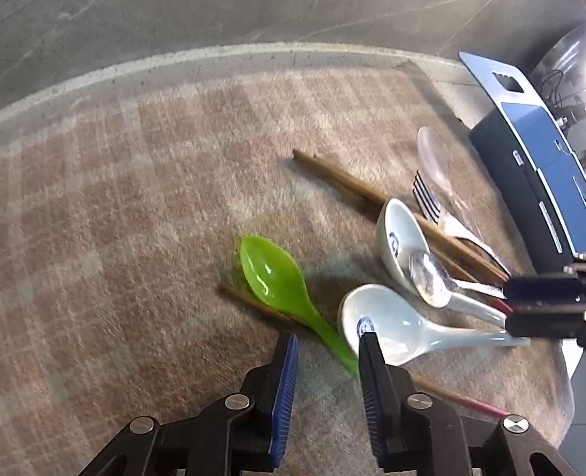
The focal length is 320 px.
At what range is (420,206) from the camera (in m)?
0.198

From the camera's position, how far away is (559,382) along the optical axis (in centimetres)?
20.2

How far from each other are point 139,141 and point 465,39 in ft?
1.550

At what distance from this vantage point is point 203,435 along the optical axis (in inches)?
2.44

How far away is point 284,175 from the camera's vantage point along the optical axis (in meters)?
0.174

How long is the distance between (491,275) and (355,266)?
112 millimetres

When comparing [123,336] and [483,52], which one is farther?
[483,52]

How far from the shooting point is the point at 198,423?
2.62 inches

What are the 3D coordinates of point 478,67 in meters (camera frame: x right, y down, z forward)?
(0.176, -0.174, 0.243)

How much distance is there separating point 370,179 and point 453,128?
130 millimetres

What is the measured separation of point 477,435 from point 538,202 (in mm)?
252

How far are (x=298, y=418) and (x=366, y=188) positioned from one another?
13.1 centimetres

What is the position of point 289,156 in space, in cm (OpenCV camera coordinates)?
(-0.2, -4.7, 17.9)

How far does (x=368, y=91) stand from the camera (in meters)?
0.230

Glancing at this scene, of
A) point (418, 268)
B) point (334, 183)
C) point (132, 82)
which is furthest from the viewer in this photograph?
point (132, 82)

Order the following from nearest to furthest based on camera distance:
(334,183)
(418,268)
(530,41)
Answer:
(418,268) < (334,183) < (530,41)

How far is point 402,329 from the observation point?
149mm

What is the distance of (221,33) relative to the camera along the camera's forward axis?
23.7 cm

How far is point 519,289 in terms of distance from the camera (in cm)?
14.3

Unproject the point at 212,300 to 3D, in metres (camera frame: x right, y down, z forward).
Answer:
(-0.037, 0.027, 0.138)

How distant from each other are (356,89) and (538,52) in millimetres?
578

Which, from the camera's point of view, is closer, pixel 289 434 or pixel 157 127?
pixel 289 434

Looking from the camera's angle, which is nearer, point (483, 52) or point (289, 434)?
point (289, 434)
